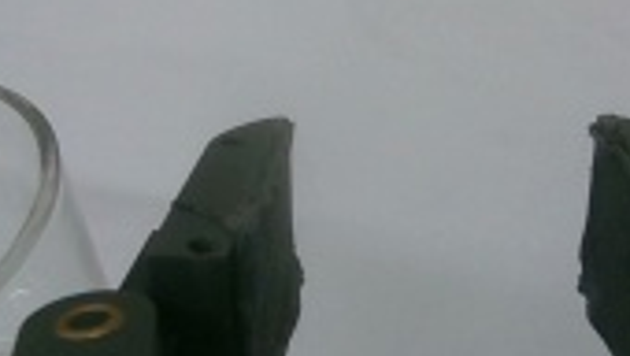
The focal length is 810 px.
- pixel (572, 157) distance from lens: 23.3 cm
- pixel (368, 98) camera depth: 26.5 cm
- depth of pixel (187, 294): 7.6 cm
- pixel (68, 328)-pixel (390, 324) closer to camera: Pixel (68, 328)
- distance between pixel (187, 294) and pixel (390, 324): 13.0 cm
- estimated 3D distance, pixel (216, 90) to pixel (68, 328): 21.2 cm
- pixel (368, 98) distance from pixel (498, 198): 6.2 cm
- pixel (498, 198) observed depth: 22.4 cm
